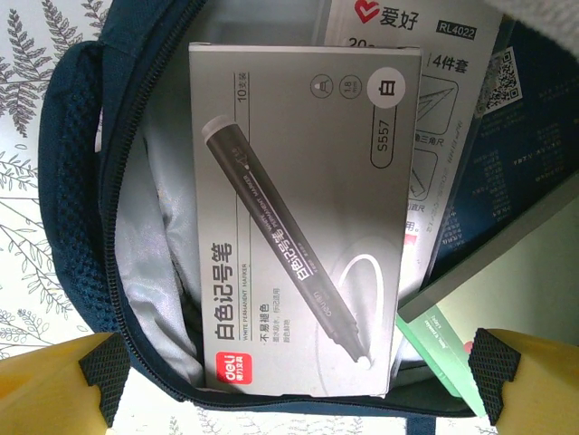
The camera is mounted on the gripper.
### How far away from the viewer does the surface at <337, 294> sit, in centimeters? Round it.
15cm or so.

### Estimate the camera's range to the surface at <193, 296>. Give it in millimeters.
About 164mm.

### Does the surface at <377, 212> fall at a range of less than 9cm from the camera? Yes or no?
No.

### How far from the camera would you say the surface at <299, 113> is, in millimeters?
Depth: 130mm.

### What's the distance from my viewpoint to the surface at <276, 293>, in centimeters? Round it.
Around 15cm.

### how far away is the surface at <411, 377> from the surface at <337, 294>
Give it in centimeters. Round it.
Straight line: 10cm.

